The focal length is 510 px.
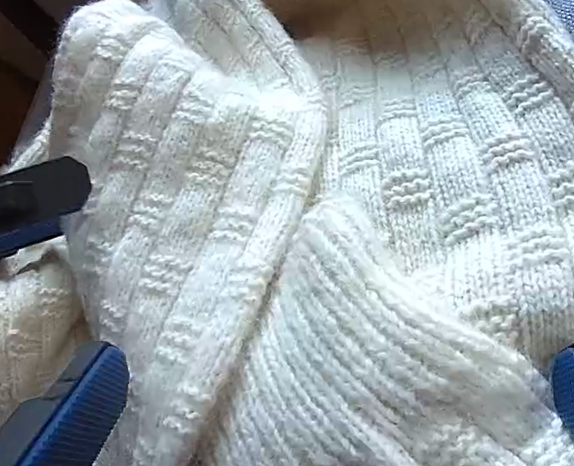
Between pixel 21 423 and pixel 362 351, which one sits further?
pixel 362 351

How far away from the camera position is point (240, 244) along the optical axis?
13.1 cm

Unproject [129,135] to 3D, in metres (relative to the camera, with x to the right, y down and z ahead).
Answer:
(-0.050, -0.030, 0.155)

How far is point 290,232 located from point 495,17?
0.306 feet

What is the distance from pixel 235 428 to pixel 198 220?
0.184 ft

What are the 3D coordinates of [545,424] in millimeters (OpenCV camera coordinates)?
(53, 42, 93)

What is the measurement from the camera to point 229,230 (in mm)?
134

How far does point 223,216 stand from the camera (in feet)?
0.448

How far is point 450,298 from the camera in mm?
109

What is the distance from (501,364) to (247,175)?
0.265ft

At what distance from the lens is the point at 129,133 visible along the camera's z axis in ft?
0.508

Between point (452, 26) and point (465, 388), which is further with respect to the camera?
point (452, 26)

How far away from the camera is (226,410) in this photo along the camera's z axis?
118 millimetres

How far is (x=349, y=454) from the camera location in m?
0.102

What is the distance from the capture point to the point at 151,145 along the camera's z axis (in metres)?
0.151

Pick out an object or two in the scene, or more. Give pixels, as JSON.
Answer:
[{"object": "cream sweater", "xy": [357, 208]}]

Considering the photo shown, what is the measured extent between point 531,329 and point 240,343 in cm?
6.5

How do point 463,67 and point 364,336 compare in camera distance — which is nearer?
point 364,336
